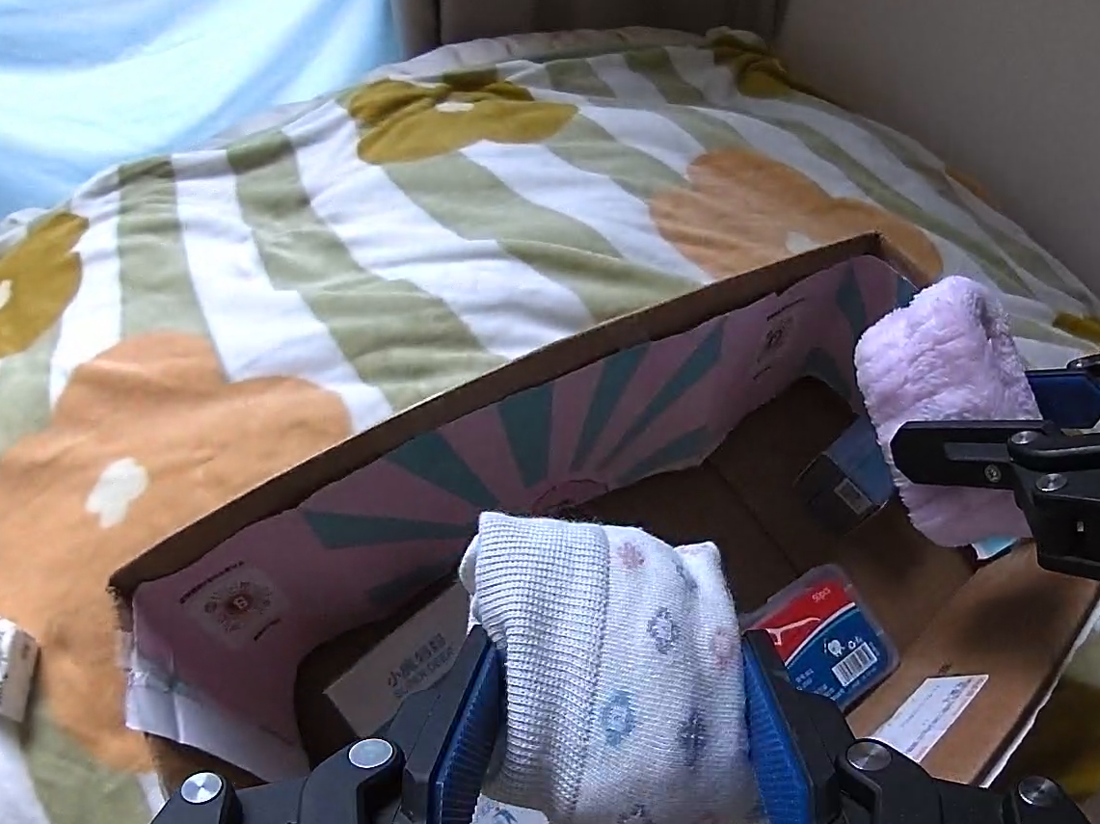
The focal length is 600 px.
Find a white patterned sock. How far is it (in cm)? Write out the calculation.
Pixel: (612, 627)
Edge pixels: (505, 685), (740, 659)
Size in the image = √((740 - 505)² + (685 - 659)²) = 236 px
Real size ≈ 4.3 cm
Depth = focal length × real size / size in the image = 600 × 4.3 / 236 = 10.9 cm
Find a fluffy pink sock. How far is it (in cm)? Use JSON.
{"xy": [945, 358], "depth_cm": 14.8}
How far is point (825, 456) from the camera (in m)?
0.239
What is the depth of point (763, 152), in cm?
52.3
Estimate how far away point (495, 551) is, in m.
0.116
